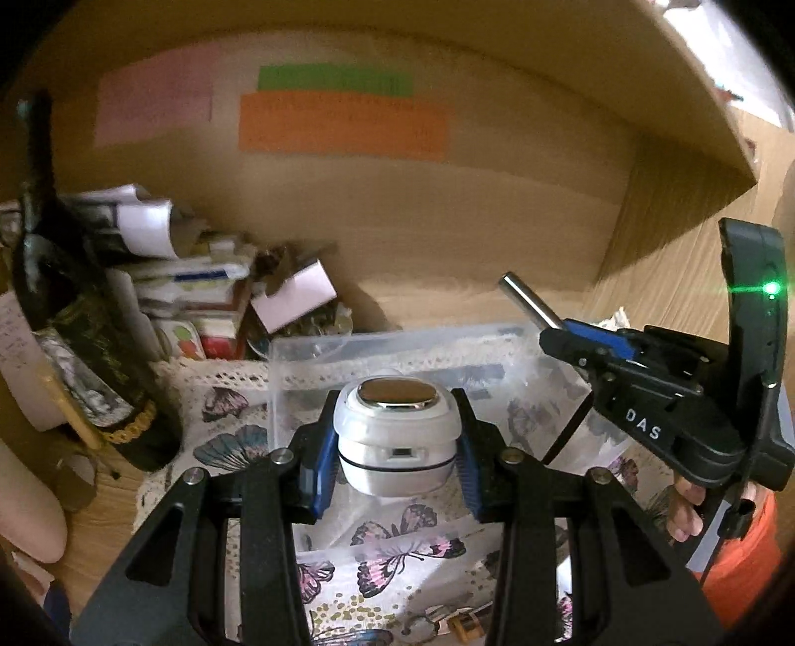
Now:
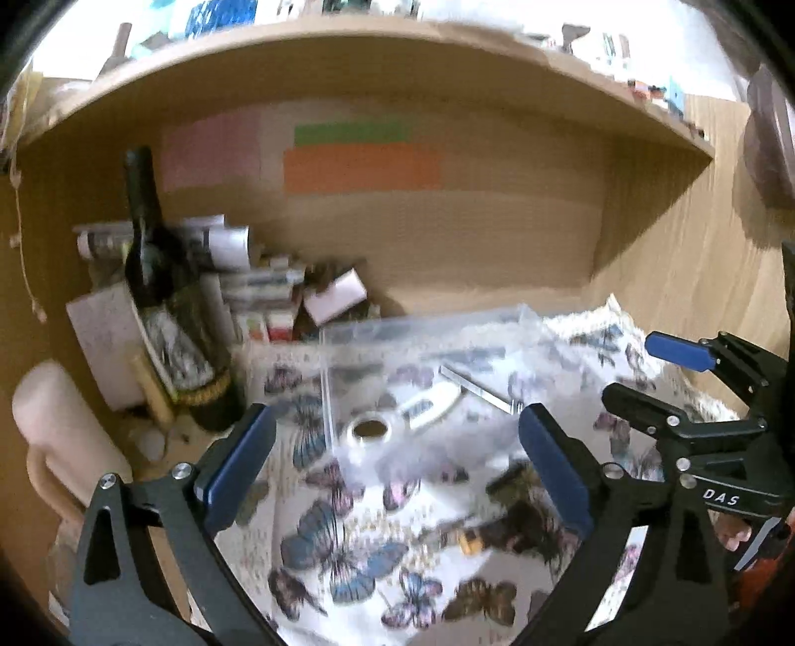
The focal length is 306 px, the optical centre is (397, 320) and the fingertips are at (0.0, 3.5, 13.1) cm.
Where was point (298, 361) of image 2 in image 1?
[244, 381]
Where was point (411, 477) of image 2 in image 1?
[393, 552]
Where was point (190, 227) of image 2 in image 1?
[95, 201]
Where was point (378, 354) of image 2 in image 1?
[347, 372]
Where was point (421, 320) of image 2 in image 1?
[402, 333]
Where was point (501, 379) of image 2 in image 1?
[499, 408]
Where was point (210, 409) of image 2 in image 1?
[136, 446]
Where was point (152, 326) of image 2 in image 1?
[45, 352]
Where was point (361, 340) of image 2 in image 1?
[325, 355]
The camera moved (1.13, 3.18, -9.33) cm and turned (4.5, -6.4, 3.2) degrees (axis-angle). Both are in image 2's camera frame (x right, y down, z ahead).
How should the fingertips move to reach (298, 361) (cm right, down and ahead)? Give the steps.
In image 1: (244, 381)
Lens distortion: too large to triangulate
Depth ≈ 34.1 cm
Right of the camera ≈ -11.5 cm
Down from the camera ≈ 4.8 cm
Offset = (right, down, depth) − fingertips = (-11.5, 4.8, 34.1) − (0.0, 3.5, 13.1) = (-11.5, 1.3, 21.0) cm
Between the fingers? no
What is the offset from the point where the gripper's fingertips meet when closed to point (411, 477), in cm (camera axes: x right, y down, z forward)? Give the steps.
In image 1: (393, 552)
Lens distortion: too large to triangulate
Depth ≈ 23.8 cm
Right of the camera ≈ 1.2 cm
Down from the camera ≈ 13.5 cm
Offset = (right, down, depth) − fingertips = (1.2, 13.5, 23.8) − (0.0, 3.5, 13.1) = (1.2, 10.0, 10.7) cm
Between the fingers? no
